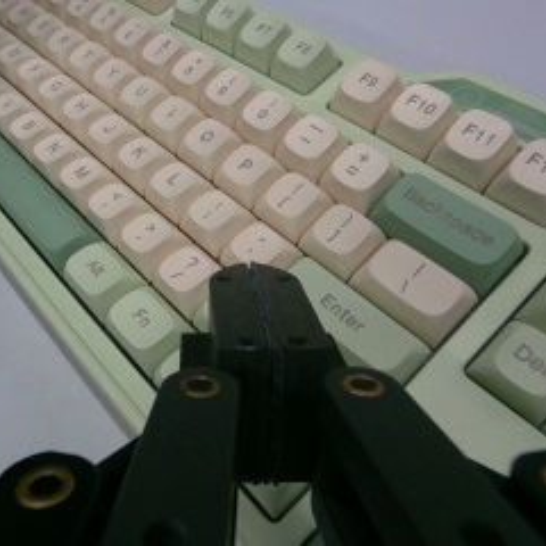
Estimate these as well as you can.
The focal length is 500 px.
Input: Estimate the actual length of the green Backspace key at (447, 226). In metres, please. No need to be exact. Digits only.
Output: 0.04
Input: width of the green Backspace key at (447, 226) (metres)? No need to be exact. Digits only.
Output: 0.02
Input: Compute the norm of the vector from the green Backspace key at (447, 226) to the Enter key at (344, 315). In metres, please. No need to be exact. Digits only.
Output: 0.04
